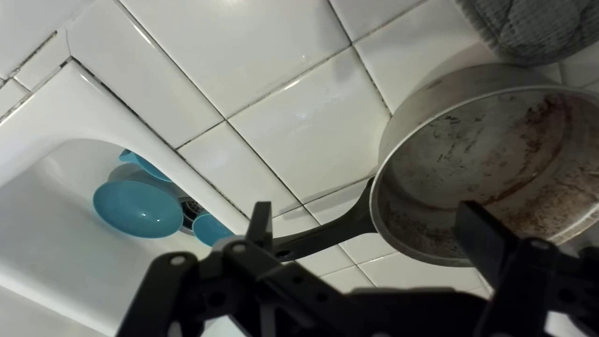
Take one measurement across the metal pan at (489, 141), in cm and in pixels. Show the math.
Actual size ≈ 14.1 cm
Opposite edges: (436, 80), (436, 264)
Apparent size = 264 - 80 = 184 px
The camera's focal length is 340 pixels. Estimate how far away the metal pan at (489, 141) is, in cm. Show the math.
Distance from the camera = focal length × actual size / apparent size = 340 × 14.1 / 184 = 26.1 cm
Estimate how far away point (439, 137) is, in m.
0.267
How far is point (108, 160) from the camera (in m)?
0.547
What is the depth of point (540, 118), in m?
0.253
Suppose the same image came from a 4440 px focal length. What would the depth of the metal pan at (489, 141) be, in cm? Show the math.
Distance from the camera = focal length × actual size / apparent size = 4440 × 14.1 / 184 = 340.2 cm
